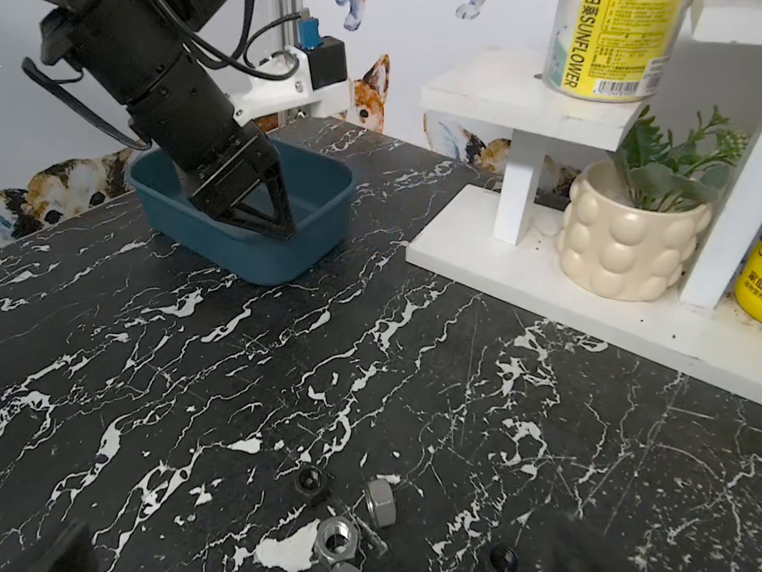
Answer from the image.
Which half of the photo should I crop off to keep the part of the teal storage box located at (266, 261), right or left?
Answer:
Right
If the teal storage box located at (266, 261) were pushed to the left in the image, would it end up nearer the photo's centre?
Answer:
No
